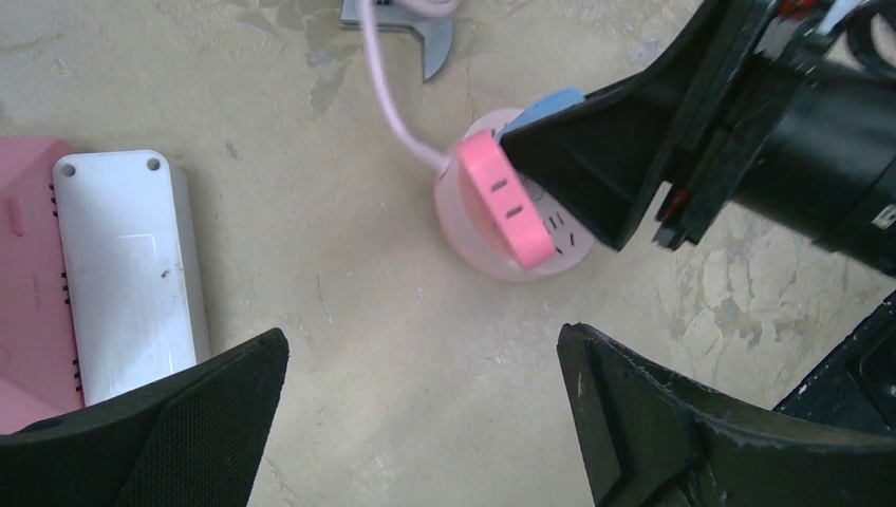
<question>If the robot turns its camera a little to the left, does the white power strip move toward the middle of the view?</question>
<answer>Yes</answer>
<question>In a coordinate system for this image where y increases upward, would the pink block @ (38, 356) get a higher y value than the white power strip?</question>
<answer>No</answer>
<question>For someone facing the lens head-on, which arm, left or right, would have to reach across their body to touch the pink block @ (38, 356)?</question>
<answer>Left</answer>
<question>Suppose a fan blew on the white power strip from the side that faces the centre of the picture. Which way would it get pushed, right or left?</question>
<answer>Left</answer>
